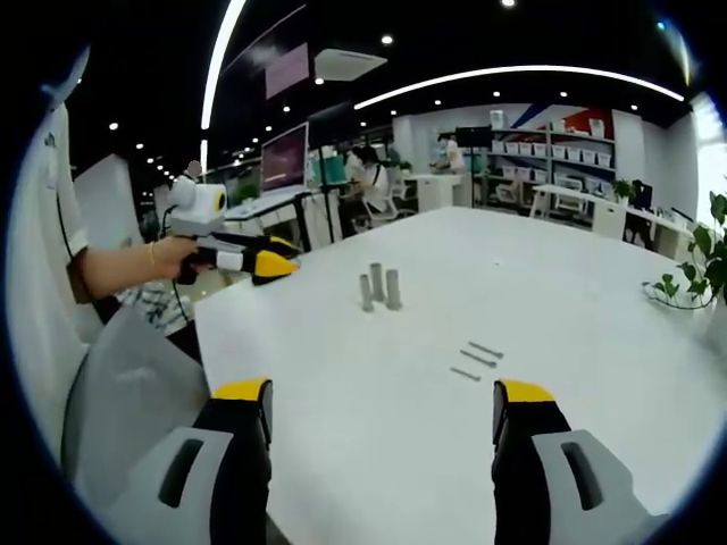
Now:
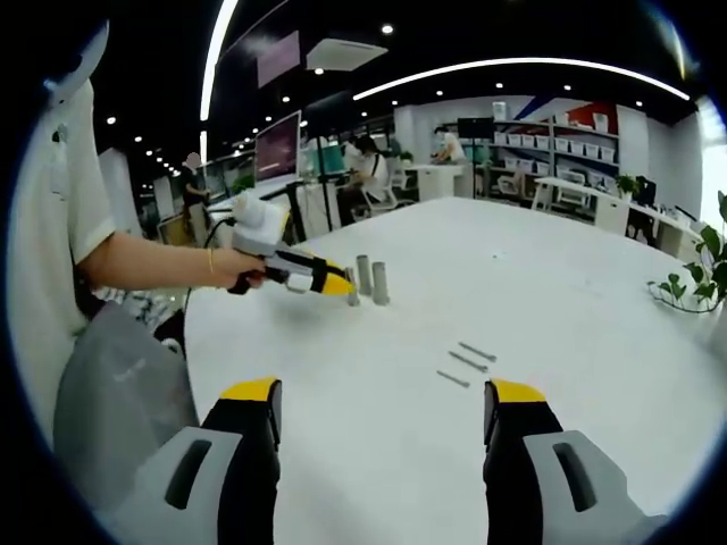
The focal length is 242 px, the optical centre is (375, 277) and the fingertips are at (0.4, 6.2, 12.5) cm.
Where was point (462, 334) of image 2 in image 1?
[470, 334]
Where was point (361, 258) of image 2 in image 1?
[375, 266]
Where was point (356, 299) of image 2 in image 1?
[370, 304]
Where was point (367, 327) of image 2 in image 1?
[380, 330]
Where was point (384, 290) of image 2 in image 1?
[397, 296]
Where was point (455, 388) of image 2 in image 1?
[466, 382]
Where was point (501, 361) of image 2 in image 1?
[507, 358]
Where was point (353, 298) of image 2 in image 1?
[368, 303]
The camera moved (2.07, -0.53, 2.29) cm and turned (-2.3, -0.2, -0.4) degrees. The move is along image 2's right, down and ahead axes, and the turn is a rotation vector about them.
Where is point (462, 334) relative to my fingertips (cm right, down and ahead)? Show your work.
In image 1: (470, 334)
Lens distortion: small
Corrected for the turn = (470, 334) rotated by (2.3, 0.2, 0.4) degrees = (470, 325)
Shift in y = 325 - 334 = -9 px, too small to triangulate
Depth by eye ≈ 29.1 cm
Right of the camera ≈ 11.3 cm
Down from the camera ≈ 7.4 cm
Offset = (right, down, depth) - fingertips = (11.3, 7.4, 29.1) - (0.4, 6.2, 12.5) = (10.9, 1.2, 16.6) cm
If I closed now, would that point be between the fingertips? no
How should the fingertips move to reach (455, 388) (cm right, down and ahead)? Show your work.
In image 1: (466, 382)
Lens distortion: too large to triangulate
Depth by eye ≈ 22.1 cm
Right of the camera ≈ 8.2 cm
Down from the camera ≈ 11.5 cm
Offset = (right, down, depth) - fingertips = (8.2, 11.5, 22.1) - (0.4, 6.2, 12.5) = (7.8, 5.3, 9.6) cm
If I closed now, would that point be between the fingertips? no
